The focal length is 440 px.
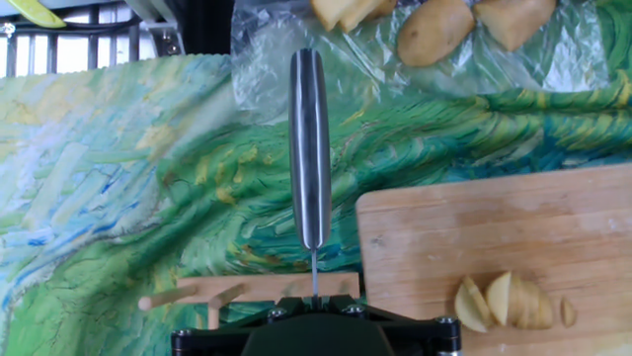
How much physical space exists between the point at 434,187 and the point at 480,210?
0.140 ft

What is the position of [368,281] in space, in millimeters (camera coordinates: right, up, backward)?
(41, -83, -382)

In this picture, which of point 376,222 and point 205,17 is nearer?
point 376,222

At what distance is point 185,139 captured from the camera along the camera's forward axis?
413mm

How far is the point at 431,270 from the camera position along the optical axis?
37.5 centimetres

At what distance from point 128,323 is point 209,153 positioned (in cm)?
16.8

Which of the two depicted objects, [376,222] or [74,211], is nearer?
[376,222]

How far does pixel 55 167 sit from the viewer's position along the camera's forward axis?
1.389ft

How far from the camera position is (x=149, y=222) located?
40.2 cm

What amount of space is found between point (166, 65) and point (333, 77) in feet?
0.53

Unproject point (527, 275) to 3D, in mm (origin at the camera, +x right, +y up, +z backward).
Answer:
(174, -76, -376)

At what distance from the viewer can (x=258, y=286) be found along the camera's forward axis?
1.286 ft

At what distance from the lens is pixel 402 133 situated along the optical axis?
0.40 m

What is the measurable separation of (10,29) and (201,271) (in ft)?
1.01

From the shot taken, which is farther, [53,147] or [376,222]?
[53,147]

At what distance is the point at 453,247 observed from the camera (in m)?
0.38

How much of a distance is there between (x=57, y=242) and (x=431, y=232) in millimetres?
337

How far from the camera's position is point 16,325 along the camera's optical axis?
1.253ft

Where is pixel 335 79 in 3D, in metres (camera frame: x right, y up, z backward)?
(0.014, 0.099, -0.419)

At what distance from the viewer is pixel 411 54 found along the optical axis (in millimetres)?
414

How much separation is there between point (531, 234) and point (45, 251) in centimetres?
42.9
